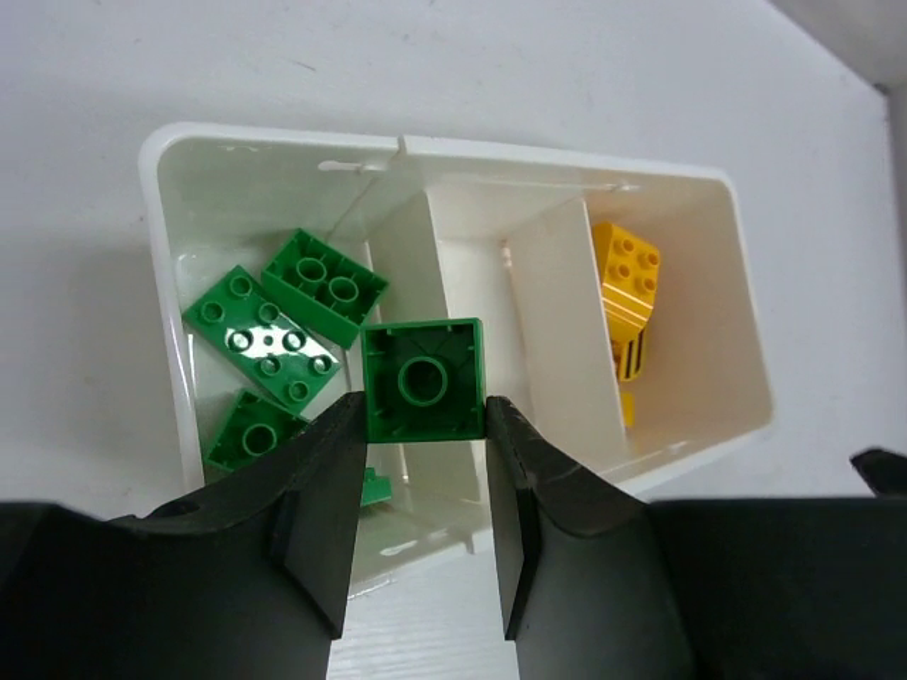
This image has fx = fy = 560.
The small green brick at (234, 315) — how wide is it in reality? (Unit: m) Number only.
0.029
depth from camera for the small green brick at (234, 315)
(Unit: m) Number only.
0.227
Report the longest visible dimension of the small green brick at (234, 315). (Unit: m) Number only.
0.060
